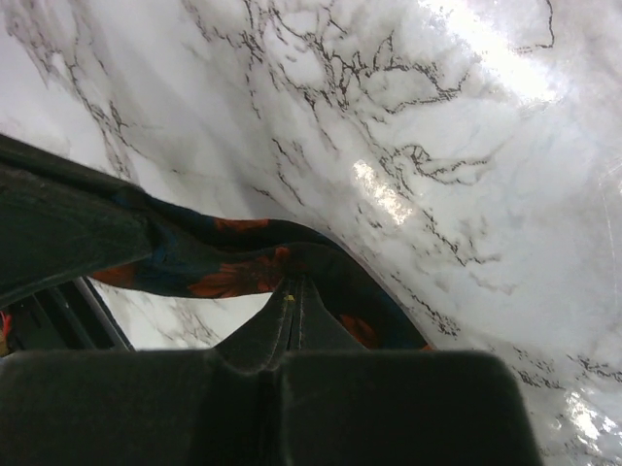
Report the depth value at the spot at pixel (62, 24). I need it in millimetres. Approximately 203 mm
From the spot at pixel (62, 24), how far is the spot at pixel (207, 58), in millimetres? Approximately 105 mm
whats closer to the camera the spot at pixel (71, 40) or the spot at pixel (207, 58) The spot at pixel (207, 58)
What's the range from the camera to the spot at pixel (408, 80), in millimetres? Approximately 126 mm
From the camera's point of view, is the spot at pixel (559, 415) or the spot at pixel (307, 345) farther away? The spot at pixel (559, 415)
